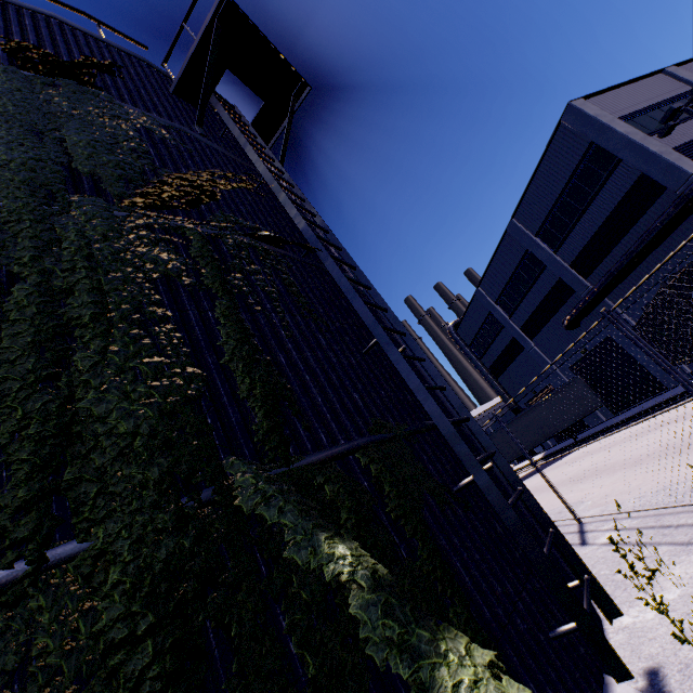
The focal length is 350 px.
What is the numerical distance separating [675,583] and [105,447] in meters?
6.29

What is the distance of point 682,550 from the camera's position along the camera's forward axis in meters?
4.76

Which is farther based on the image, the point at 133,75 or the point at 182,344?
the point at 133,75

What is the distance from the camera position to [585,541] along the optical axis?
707cm

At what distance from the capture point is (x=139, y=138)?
473 centimetres

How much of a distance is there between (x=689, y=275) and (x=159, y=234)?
12199 mm

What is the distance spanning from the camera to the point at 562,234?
23438 mm

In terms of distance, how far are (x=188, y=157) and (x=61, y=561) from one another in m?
5.56

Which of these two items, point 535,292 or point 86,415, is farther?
point 535,292

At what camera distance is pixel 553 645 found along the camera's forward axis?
3100 millimetres

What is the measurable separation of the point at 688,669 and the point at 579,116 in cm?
2451

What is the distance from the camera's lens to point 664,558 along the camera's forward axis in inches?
191

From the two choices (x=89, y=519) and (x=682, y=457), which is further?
(x=682, y=457)

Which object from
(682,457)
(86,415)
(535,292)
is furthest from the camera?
(535,292)

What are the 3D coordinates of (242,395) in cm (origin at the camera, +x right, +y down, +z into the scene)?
(-88, 41, 291)

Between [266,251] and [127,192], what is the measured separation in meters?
1.65

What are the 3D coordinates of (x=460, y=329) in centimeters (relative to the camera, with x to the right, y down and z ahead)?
(1292, -190, 3919)

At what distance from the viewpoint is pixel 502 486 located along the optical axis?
16.9 ft

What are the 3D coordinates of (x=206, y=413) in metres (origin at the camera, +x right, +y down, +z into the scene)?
(-0.99, 0.47, 2.44)

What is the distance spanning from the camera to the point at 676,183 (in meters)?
16.7

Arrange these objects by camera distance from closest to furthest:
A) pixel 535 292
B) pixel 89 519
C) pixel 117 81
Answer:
pixel 89 519 < pixel 117 81 < pixel 535 292

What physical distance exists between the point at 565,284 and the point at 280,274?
26.3 metres

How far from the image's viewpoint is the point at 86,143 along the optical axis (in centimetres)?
398
